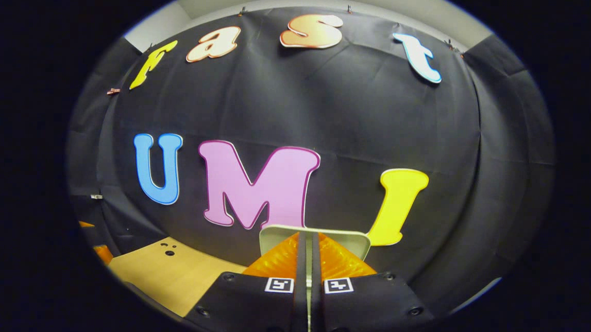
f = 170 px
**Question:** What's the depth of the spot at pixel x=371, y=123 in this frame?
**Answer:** 37.3 centimeters

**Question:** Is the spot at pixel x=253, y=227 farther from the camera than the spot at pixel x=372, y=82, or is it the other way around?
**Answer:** the spot at pixel x=253, y=227

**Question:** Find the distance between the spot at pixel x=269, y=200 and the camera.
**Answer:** 42.9 centimeters

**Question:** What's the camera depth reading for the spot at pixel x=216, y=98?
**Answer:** 41.0 centimeters

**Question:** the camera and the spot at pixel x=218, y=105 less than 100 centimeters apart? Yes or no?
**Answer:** yes

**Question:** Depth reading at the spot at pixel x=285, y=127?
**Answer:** 40.0 centimeters

